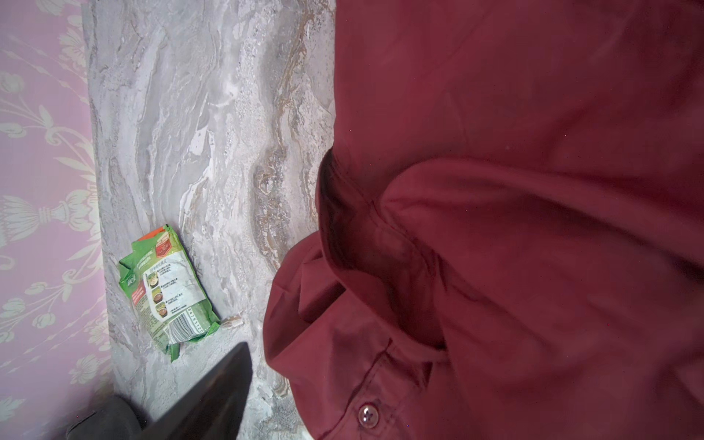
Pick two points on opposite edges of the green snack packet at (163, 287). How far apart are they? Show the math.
Physical size ≈ 13.2 cm
Edges: (137, 240), (192, 340)
Size in the image = √((192 − 137)² + (340 − 240)²) = 114 px
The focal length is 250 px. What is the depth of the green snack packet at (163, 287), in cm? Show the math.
Depth = focal length × physical size / size in the image = 250 × 13.2 / 114 = 28.9 cm
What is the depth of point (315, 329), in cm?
14.3
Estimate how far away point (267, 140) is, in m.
0.220
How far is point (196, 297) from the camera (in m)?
0.281
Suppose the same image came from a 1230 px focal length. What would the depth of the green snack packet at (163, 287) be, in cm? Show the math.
Depth = focal length × physical size / size in the image = 1230 × 13.2 / 114 = 142.4 cm
